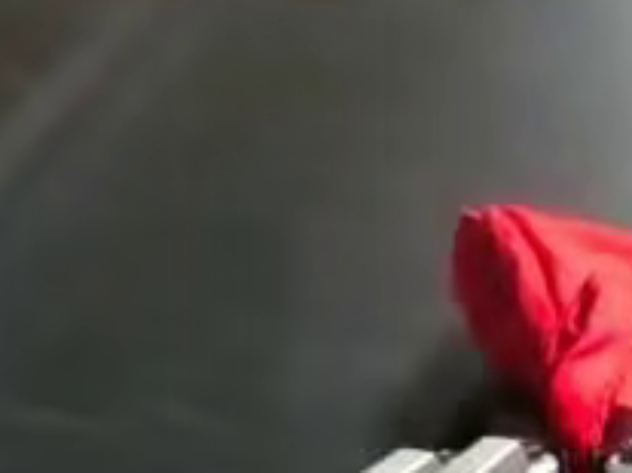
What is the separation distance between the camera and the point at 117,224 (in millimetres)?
364

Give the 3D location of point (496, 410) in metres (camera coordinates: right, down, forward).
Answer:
(0.048, 0.046, 0.266)

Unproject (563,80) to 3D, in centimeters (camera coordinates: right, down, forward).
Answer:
(10.6, -6.7, 41.9)

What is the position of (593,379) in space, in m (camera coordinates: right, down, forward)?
(0.069, 0.036, 0.245)

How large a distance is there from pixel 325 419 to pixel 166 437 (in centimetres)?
4.0

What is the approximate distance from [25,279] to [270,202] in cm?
8.1

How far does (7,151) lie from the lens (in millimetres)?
420

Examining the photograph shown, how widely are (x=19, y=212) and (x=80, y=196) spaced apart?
20 mm

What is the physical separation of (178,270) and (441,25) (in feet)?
0.678

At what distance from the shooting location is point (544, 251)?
0.269 m

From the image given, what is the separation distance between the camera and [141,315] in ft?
1.046

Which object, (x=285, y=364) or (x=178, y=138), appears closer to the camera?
(x=285, y=364)

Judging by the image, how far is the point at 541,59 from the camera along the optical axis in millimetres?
438

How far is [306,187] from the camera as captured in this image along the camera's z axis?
0.369 meters

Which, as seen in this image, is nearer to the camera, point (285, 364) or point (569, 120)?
point (285, 364)

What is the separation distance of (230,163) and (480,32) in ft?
0.488

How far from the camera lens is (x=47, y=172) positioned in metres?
0.401

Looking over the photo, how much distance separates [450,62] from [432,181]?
10.1 centimetres

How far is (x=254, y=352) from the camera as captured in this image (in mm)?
298

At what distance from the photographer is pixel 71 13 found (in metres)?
0.536
